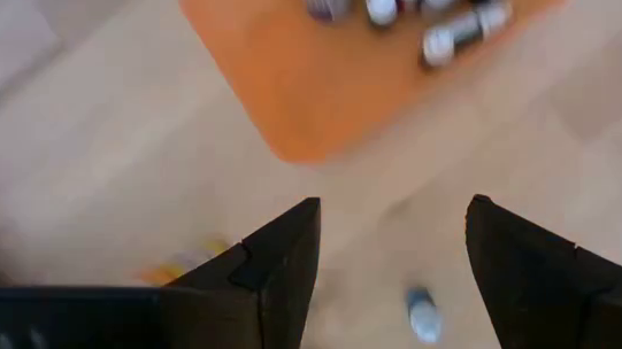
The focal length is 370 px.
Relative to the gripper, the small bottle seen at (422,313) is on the right.
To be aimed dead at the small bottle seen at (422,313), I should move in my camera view down.
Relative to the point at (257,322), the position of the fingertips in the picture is higher.
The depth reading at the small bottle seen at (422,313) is 23.0 cm.
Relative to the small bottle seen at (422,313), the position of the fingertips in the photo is higher.
